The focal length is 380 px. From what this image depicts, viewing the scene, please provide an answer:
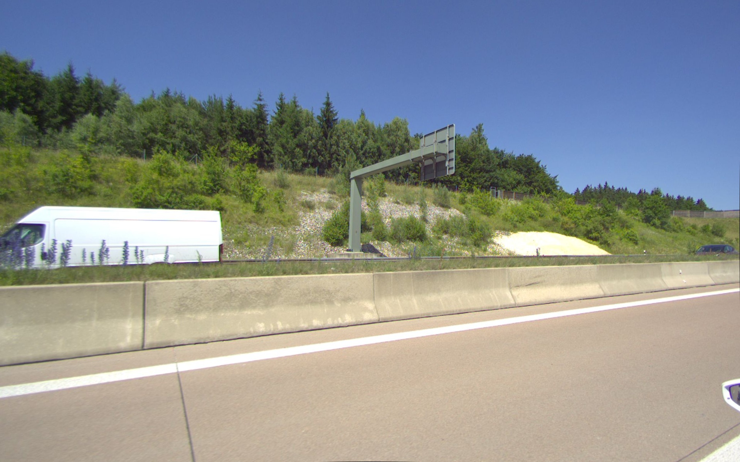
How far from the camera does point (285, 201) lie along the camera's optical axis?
38291 millimetres

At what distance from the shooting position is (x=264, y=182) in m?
42.3

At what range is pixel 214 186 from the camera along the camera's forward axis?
37.0m

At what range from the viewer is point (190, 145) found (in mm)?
59899

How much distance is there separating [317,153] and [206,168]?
1291 inches

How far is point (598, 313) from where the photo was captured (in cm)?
737

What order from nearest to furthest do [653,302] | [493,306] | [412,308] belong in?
[412,308] → [493,306] → [653,302]

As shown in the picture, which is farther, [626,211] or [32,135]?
[626,211]

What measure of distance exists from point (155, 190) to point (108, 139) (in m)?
24.7

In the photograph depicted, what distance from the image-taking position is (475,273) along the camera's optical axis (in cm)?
805

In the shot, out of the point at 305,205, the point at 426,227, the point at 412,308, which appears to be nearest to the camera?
the point at 412,308

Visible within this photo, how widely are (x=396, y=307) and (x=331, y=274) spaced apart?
1.34 metres

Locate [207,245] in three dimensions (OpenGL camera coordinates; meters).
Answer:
(-5.83, -0.38, -13.36)

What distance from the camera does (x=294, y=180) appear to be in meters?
46.4

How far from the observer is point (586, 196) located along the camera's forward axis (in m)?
68.6

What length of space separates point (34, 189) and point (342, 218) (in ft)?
75.8

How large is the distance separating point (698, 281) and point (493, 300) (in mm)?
10158

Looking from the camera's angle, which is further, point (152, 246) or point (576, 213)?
point (576, 213)

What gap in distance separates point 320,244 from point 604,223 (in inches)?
2069

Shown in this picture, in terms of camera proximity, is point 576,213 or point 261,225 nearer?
point 261,225

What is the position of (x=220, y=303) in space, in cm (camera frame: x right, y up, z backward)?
(-219, -96, -544)

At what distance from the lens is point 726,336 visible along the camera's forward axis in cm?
582

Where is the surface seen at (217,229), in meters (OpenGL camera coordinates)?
(-5.57, 0.16, -13.59)
